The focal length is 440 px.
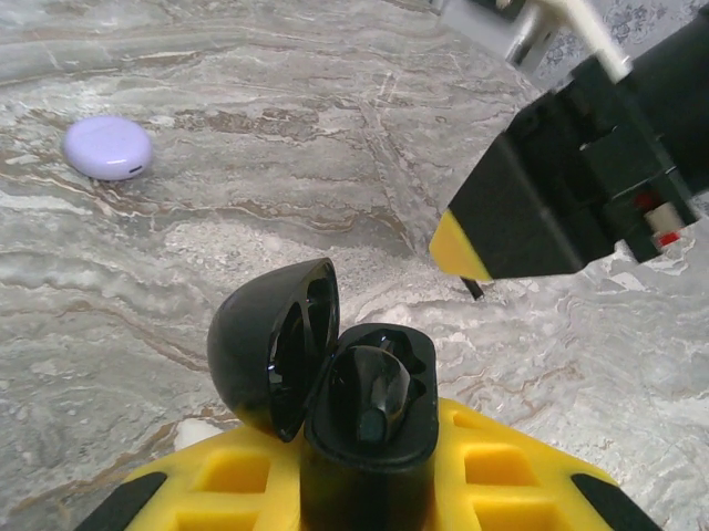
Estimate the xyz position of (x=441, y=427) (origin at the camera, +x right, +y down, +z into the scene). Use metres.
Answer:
(0.014, 0.027, 0.073)

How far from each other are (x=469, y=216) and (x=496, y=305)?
15.2 cm

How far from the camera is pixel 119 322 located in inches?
8.70

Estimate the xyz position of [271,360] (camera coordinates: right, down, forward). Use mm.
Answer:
(-13, 14, 63)

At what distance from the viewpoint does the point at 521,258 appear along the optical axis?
0.557ft

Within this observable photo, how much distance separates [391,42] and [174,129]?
325 millimetres

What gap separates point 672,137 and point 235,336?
0.501ft

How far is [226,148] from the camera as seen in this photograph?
32.4cm

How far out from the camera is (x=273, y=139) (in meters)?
0.347

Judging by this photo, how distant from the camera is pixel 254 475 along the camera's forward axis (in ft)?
0.220

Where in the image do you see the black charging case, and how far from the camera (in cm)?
(371, 437), 6.0 cm

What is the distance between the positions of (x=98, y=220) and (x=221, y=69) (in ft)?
0.660

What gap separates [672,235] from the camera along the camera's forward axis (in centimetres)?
14.0

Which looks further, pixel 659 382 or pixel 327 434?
pixel 659 382

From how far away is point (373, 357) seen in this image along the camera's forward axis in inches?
2.75

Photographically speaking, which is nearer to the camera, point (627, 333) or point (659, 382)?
point (659, 382)

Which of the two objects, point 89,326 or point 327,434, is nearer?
point 327,434

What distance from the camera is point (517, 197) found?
163 millimetres
